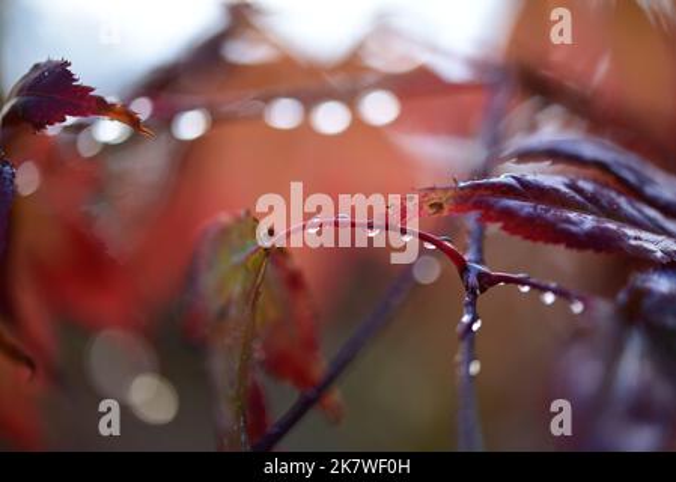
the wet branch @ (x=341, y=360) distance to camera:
0.291 meters
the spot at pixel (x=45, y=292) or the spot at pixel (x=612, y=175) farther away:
The spot at pixel (x=45, y=292)
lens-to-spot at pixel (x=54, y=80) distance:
0.268 meters
